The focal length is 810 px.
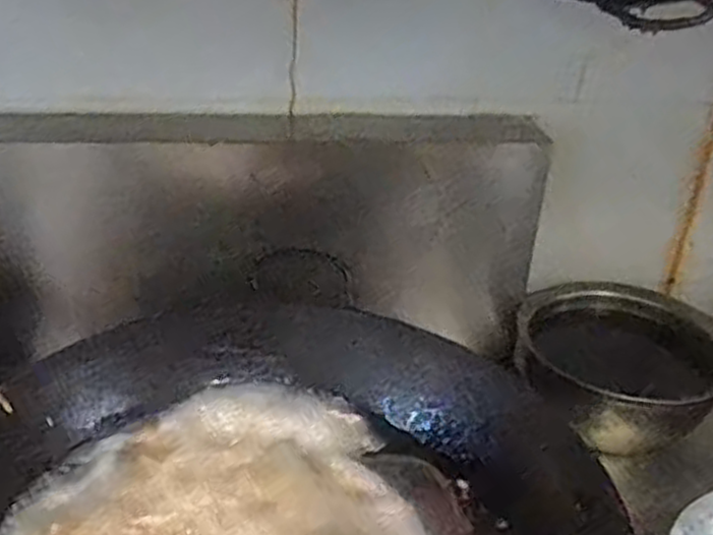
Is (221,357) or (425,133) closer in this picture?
(221,357)

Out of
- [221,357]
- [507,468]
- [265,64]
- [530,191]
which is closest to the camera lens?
[507,468]

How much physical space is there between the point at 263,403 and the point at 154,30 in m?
0.535

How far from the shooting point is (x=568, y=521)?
2.547 ft

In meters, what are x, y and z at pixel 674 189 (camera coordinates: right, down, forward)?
(0.588, -0.144, 1.524)

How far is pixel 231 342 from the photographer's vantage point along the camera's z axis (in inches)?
37.26

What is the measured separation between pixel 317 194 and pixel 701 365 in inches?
24.81

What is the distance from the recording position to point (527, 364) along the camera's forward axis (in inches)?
49.33

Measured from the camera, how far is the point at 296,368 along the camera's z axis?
95.4 cm

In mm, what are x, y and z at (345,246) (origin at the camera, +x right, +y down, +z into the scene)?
(-18, -34, 1296)

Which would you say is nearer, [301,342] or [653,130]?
[301,342]

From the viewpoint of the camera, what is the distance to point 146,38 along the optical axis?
3.587 feet

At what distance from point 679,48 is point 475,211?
0.429m

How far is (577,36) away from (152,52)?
66.2 cm

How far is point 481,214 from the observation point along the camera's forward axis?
4.192 ft

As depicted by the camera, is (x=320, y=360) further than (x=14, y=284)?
No

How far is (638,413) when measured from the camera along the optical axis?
1.128m

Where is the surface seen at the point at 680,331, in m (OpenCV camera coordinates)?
(0.497, 0.098, 1.263)

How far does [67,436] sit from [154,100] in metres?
0.516

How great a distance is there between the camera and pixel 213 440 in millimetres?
862

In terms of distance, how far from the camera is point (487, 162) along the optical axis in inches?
47.87

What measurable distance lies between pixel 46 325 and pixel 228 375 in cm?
39.1

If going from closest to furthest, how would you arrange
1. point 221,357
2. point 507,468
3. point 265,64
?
point 507,468
point 221,357
point 265,64
